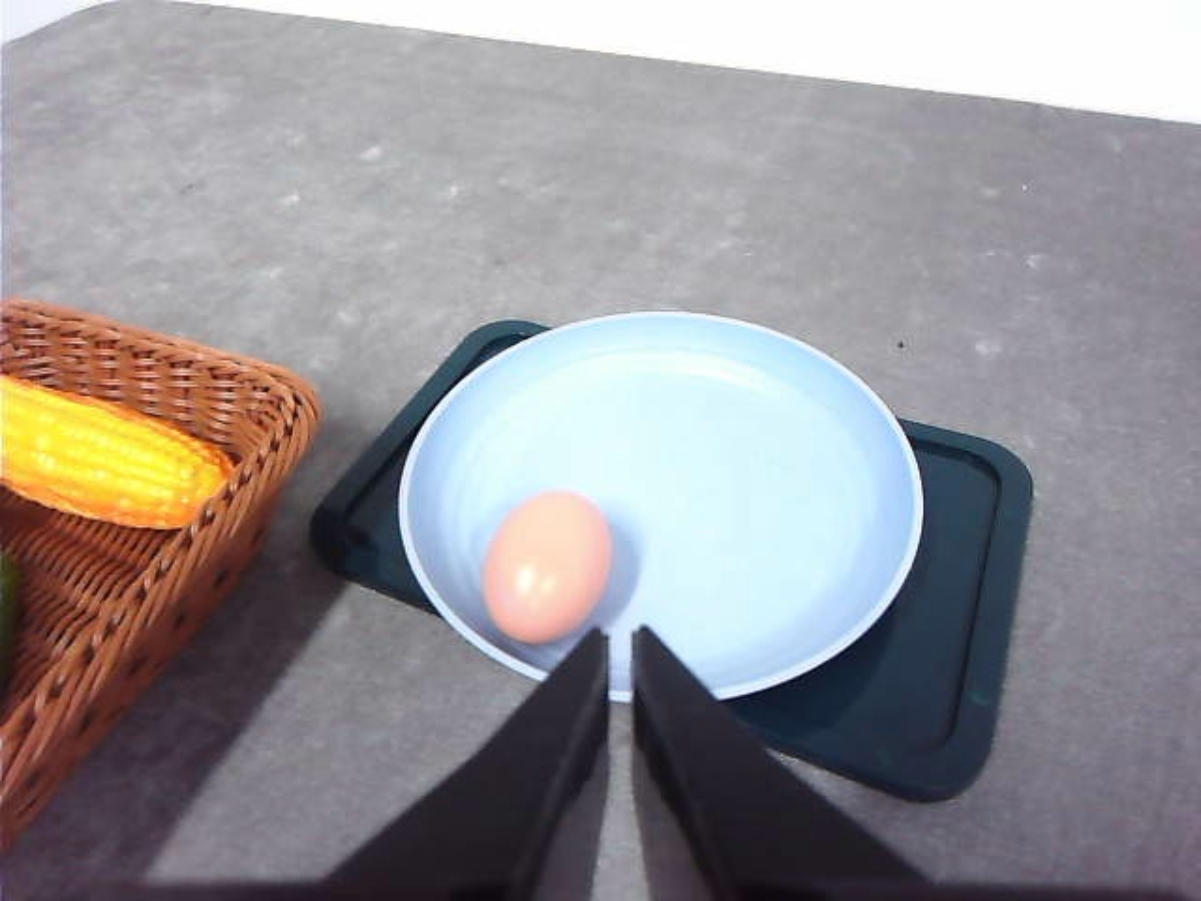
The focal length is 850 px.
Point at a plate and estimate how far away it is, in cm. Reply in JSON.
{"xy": [753, 479], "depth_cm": 35.5}
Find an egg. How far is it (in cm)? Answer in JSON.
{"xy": [548, 562], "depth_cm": 28.8}
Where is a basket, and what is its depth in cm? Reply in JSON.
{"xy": [126, 618], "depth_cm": 25.9}
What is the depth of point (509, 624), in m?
0.284
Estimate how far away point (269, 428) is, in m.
0.312
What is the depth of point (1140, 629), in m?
0.310
